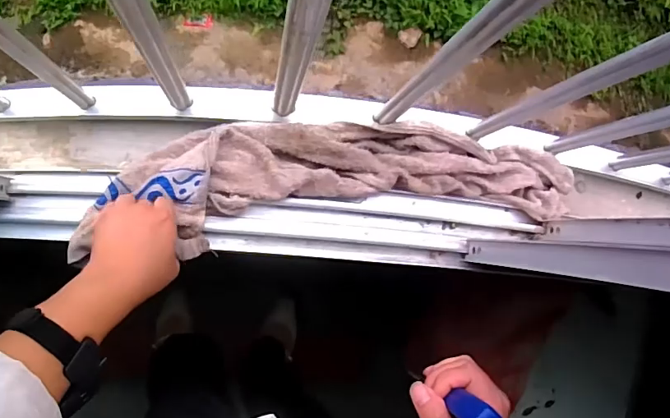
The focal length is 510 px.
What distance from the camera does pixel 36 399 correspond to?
0.261 metres

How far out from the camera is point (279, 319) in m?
1.168

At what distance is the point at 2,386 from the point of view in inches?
9.43

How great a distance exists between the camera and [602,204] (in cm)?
61.3

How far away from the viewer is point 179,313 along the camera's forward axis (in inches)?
45.84

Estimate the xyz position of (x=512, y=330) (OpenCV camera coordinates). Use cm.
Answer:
(43.4, 27.5, 113.8)

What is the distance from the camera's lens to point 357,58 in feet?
6.674

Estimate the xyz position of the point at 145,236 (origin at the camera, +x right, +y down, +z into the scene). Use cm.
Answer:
(-15.3, 2.0, 38.9)

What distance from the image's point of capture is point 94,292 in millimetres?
335

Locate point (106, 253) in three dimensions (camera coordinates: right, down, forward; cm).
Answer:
(-17.7, 3.1, 36.2)

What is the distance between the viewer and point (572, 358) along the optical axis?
116.5cm

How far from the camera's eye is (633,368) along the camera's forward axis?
117.4 centimetres
